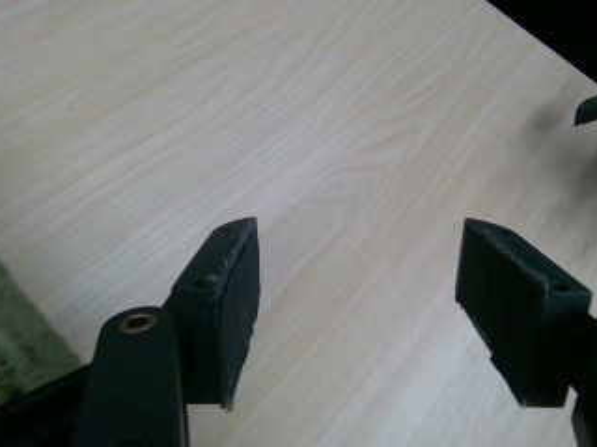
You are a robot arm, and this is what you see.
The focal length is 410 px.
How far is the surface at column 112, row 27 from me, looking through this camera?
Approximately 0.325 m
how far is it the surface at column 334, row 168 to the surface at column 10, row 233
Approximately 0.212 m
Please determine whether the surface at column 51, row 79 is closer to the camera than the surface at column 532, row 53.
Yes
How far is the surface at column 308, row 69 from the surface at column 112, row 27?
Approximately 0.157 m
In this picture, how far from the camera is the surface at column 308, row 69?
Approximately 0.343 m
